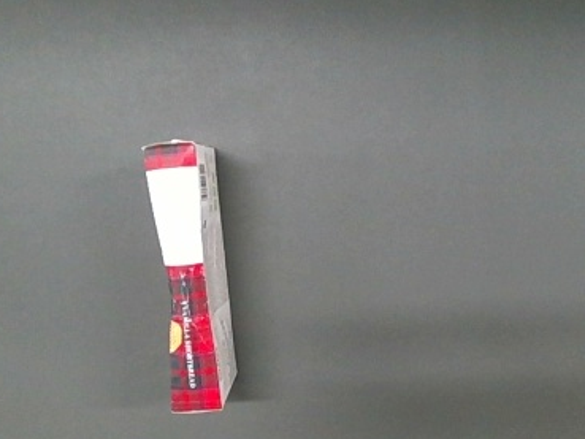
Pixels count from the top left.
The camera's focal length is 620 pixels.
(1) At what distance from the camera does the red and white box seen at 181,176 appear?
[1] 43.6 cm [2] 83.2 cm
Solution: [1] 43.6 cm
